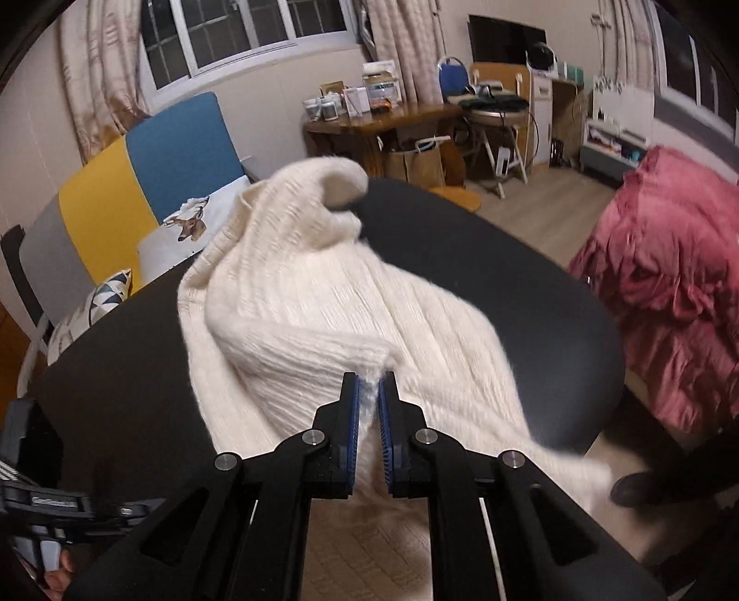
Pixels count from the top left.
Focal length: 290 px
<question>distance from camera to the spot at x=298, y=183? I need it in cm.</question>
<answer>24.7 cm</answer>
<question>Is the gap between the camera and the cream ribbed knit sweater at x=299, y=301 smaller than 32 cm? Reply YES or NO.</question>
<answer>YES</answer>
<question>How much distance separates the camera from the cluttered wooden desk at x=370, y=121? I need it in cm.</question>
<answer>82.1 cm</answer>
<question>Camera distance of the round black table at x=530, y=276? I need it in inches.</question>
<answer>9.9 in</answer>
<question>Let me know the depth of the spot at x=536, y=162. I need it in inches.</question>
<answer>56.0 in</answer>
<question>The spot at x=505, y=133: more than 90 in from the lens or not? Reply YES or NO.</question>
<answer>NO</answer>
